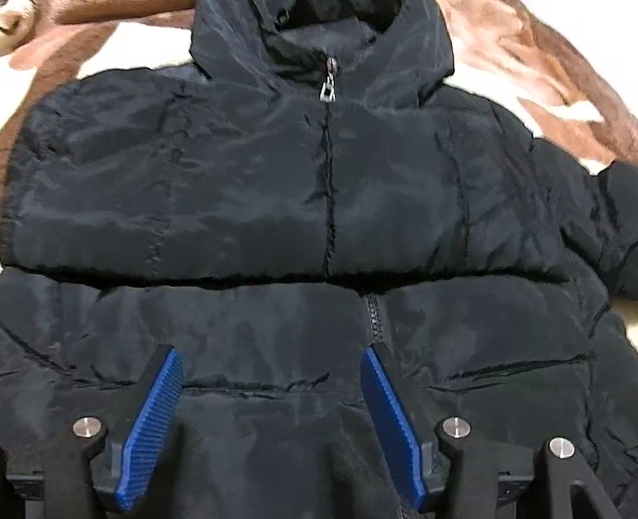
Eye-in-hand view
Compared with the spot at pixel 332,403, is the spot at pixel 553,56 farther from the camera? Yes.
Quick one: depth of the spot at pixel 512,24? 603 millimetres.
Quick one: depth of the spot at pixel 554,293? 247 millimetres.
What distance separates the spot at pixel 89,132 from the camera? 204 millimetres.
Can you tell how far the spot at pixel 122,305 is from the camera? 176 millimetres.
